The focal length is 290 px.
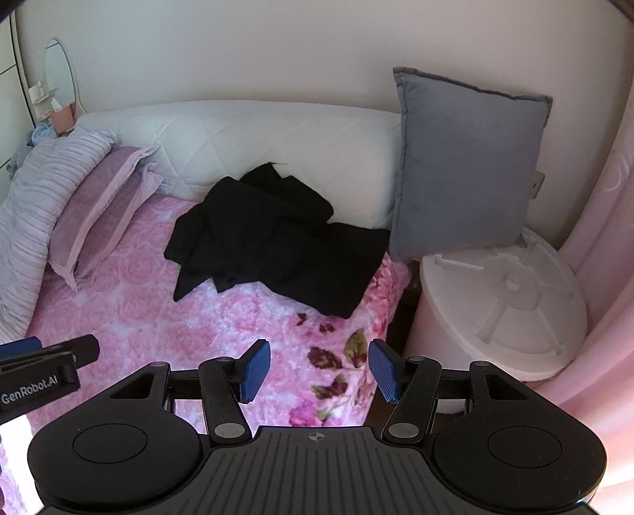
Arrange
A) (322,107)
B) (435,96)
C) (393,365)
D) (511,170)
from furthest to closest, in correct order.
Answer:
(322,107) → (511,170) → (435,96) → (393,365)

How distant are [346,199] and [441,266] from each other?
10.46 inches

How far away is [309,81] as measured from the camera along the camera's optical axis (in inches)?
26.39

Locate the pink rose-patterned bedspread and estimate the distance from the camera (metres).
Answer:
[138, 300], 0.605 metres

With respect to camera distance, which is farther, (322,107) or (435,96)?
(322,107)

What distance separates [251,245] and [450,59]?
2.080 feet

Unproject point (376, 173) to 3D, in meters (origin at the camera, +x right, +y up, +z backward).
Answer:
(0.129, 0.220, -0.612)

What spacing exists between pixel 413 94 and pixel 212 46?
0.638m

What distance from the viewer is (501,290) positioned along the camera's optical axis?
1.948ft

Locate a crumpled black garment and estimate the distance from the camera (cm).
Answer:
[277, 237], 57.5 cm

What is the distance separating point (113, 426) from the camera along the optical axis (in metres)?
0.049

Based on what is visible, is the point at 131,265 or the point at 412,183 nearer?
the point at 412,183

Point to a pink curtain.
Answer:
(602, 277)

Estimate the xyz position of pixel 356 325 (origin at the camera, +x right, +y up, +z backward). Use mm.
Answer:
(74, -97, -556)

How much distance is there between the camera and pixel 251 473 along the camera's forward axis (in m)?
0.044

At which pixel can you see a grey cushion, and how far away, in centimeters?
[467,166], 50.5 centimeters

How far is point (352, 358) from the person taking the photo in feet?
1.693

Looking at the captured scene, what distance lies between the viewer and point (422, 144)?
0.496 metres

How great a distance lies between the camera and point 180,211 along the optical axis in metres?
0.804

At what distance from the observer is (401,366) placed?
0.309ft

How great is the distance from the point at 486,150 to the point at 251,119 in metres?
0.547
